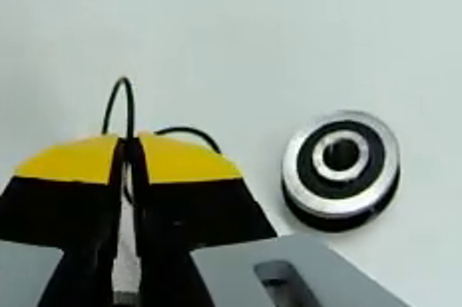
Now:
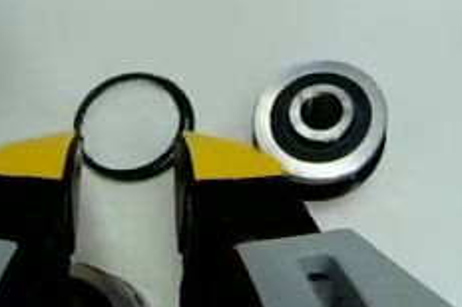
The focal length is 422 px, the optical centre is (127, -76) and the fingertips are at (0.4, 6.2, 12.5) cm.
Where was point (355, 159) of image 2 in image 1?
[371, 194]
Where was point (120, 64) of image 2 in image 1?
[158, 118]
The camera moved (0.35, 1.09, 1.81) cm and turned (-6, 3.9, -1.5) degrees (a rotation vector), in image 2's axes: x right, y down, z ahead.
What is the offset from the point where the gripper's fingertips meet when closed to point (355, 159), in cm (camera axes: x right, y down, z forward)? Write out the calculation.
Same point in image 1: (371, 194)
Lens distortion: too large to triangulate
Estimated depth: about 9.2 cm
Right of the camera: about 6.4 cm
Down from the camera: about 6.6 cm
Offset = (right, down, depth) - fingertips = (6.4, 6.6, 9.2) - (0.4, 6.2, 12.5) = (6.0, 0.4, -3.3) cm
Is that point where the fingertips would close? no
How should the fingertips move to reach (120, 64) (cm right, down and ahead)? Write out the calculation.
Same point in image 1: (158, 118)
Lens distortion: too large to triangulate
Estimated depth: about 17.2 cm
Right of the camera: about -0.3 cm
Down from the camera: about 5.9 cm
Offset = (right, down, depth) - fingertips = (-0.3, 5.9, 17.2) - (0.4, 6.2, 12.5) = (-0.7, -0.3, 4.7) cm
Is that point where the fingertips would close? no
